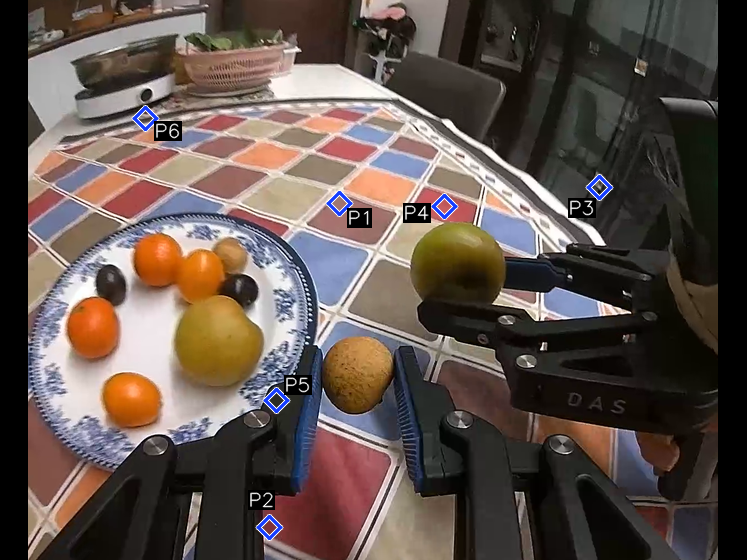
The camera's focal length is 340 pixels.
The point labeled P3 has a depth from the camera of 110.1 cm.
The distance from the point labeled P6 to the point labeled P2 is 67.8 cm.
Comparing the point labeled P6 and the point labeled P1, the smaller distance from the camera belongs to the point labeled P1.
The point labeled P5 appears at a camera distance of 8.6 cm.
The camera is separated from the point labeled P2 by 12.8 cm.
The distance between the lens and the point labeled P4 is 36.4 cm.
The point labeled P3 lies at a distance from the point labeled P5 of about 143.0 cm.
